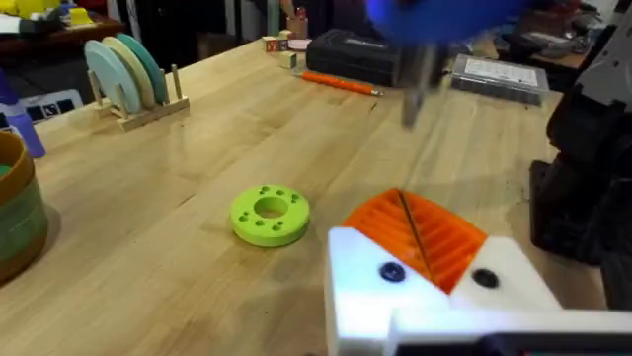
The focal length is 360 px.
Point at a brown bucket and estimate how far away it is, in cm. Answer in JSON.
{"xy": [15, 207], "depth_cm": 30.8}
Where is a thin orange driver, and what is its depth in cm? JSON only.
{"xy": [340, 84], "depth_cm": 75.6}
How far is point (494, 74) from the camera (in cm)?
80.2
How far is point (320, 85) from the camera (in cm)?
77.0
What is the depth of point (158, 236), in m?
0.382
